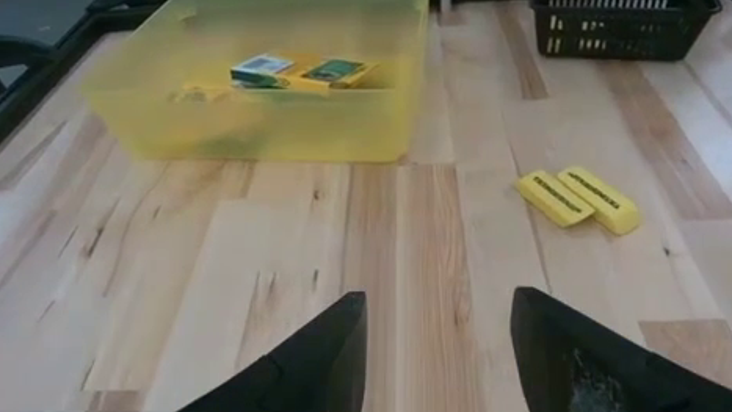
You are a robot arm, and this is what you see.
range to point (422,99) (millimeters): 448
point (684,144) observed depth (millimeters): 364
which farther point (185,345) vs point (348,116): point (348,116)
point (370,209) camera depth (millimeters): 355
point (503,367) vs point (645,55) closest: point (503,367)
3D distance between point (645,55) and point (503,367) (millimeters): 346
